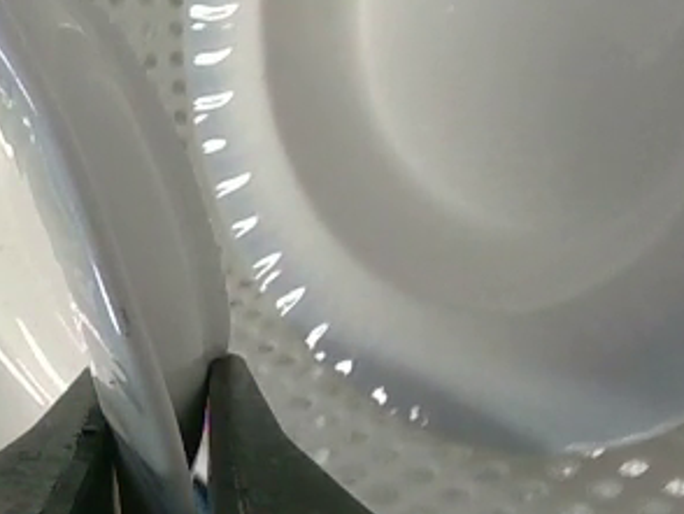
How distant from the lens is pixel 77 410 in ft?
0.360

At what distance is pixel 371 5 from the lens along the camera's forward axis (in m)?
0.261

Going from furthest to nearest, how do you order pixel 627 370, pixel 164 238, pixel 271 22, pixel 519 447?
pixel 271 22
pixel 519 447
pixel 627 370
pixel 164 238

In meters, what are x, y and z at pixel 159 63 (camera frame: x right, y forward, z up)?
(-0.068, 0.335, 0.072)

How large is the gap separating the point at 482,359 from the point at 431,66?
81mm

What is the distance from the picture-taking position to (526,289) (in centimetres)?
21.6

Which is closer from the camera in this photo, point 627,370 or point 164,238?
point 164,238

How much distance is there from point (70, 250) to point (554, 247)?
139 millimetres

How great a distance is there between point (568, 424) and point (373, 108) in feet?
0.355

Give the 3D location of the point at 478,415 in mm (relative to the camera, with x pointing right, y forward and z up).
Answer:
(31, 219, -37)

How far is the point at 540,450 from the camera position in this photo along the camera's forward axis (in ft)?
0.689

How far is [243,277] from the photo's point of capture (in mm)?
282

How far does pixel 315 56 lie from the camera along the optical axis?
0.272 m

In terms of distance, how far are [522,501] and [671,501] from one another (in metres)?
0.041

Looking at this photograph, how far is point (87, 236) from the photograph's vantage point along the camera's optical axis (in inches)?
3.91

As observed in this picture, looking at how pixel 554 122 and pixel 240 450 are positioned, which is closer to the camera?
pixel 240 450

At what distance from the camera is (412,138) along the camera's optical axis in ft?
0.846

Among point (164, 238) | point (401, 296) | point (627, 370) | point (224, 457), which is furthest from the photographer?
point (401, 296)

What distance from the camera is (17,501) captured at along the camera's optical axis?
82 mm

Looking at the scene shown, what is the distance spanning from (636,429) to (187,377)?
4.04 inches

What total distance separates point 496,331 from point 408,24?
8.9 cm

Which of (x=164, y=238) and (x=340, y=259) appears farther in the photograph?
(x=340, y=259)

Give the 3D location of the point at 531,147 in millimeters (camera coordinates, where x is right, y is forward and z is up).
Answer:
(45, 229, 26)
